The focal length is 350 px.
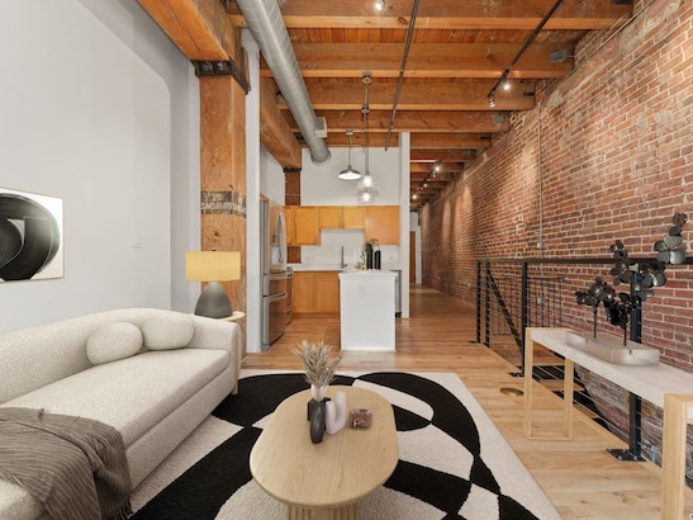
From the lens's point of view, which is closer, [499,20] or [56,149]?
[56,149]

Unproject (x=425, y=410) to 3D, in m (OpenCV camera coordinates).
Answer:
(0.62, 1.17, 2.67)

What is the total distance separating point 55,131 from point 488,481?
3412mm

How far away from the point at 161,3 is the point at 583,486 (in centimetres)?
440

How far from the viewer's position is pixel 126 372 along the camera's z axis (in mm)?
2146

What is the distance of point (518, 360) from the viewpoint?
4.31 meters

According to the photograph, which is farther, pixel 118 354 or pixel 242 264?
pixel 242 264

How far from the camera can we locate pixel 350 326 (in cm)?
447

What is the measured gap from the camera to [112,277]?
291 centimetres

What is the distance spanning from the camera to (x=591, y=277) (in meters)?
3.83

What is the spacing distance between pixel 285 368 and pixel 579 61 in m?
5.11

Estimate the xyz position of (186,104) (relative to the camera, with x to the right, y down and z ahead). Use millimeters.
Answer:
(-1730, -1696, 3902)

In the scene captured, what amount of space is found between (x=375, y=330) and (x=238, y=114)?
120 inches

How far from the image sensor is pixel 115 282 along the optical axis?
295 centimetres

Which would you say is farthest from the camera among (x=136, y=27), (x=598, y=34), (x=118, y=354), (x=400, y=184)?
(x=400, y=184)

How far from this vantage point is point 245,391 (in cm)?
313

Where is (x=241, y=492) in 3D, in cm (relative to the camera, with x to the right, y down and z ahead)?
(-52, 117, 178)

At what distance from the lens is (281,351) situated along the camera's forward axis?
4395 millimetres

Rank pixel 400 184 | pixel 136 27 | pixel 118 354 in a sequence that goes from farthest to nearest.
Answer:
pixel 400 184 → pixel 136 27 → pixel 118 354

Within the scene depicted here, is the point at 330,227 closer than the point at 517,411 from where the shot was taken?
No

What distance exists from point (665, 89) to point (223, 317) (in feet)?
14.7

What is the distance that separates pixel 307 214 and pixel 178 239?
402cm

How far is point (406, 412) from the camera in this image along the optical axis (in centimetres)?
263
